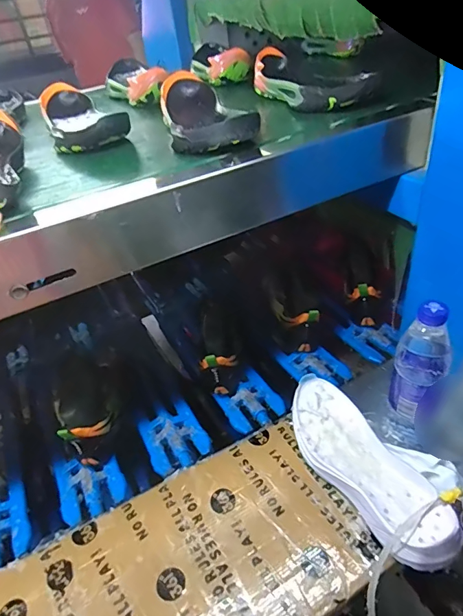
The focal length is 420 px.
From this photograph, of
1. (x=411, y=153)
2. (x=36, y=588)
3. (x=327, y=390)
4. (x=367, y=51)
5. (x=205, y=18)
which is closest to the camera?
(x=36, y=588)

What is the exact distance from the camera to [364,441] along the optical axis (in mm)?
590

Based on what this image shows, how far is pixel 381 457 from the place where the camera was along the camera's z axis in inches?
22.35

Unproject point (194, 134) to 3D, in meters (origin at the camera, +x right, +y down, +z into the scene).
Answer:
(-0.043, -0.201, 0.489)

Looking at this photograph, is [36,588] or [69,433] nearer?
[36,588]

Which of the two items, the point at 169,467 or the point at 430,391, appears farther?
the point at 169,467

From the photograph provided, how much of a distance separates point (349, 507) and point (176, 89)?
0.645m

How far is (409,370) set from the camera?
0.540 metres

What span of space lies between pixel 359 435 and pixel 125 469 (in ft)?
1.555

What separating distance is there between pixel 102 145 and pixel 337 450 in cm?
53.4

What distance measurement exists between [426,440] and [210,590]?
1.145 ft

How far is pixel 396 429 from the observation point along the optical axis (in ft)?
2.024

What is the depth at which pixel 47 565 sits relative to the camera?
1.723 ft

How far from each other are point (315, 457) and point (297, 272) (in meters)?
0.357

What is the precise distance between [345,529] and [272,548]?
0.093 metres

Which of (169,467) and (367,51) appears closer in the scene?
(169,467)

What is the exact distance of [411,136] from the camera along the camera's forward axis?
0.577 m

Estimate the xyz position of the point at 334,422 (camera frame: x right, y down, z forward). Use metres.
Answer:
(0.150, 0.167, 0.615)

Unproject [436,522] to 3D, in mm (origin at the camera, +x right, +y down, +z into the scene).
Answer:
(235, 246, 484)

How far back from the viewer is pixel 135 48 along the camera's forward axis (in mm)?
1994

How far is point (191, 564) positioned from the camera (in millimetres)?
507

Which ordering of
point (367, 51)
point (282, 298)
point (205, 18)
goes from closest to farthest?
point (282, 298)
point (367, 51)
point (205, 18)

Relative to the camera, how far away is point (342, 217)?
83.4 cm
